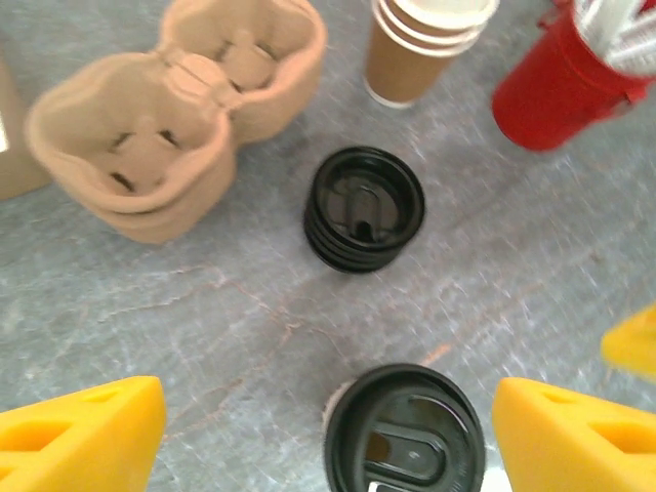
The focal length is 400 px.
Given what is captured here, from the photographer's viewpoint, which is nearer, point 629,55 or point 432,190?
point 629,55

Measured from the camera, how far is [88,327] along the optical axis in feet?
1.010

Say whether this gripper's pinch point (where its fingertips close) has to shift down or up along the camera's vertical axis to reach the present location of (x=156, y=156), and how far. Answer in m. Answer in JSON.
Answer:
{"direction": "up", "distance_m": 0.099}

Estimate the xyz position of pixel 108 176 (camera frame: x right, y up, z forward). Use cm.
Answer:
(-13.6, 4.4, 25.3)

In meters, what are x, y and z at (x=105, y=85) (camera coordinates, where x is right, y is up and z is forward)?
(-0.141, 0.105, 0.259)

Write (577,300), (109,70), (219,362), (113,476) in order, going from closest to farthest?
(113,476)
(109,70)
(219,362)
(577,300)

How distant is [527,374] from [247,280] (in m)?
0.252

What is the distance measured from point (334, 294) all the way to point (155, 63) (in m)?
0.218

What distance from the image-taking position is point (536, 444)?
7.7cm

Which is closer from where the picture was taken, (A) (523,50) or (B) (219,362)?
(B) (219,362)

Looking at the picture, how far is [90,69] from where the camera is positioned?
257mm

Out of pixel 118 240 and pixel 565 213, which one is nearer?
pixel 118 240

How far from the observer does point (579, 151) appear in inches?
16.20

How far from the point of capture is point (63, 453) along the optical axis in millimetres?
61

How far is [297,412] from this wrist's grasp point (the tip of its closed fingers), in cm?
23.9

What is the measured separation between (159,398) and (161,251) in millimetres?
256

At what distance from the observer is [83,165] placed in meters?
0.233

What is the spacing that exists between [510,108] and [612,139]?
13.2cm

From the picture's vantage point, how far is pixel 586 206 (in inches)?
15.57

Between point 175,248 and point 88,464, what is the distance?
0.919 feet

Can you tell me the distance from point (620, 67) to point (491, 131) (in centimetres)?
11.8

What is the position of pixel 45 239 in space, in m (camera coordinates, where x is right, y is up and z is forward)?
(-0.222, 0.006, 0.320)

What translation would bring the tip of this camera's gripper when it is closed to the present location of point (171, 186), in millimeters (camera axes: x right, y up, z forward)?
(-91, 71, 146)

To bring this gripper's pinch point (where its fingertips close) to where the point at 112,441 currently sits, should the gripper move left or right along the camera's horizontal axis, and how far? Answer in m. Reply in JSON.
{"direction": "left", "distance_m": 0.040}

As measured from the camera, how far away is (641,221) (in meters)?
0.400

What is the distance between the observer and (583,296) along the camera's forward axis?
370 mm

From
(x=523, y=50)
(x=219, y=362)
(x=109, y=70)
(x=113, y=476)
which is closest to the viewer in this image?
(x=113, y=476)
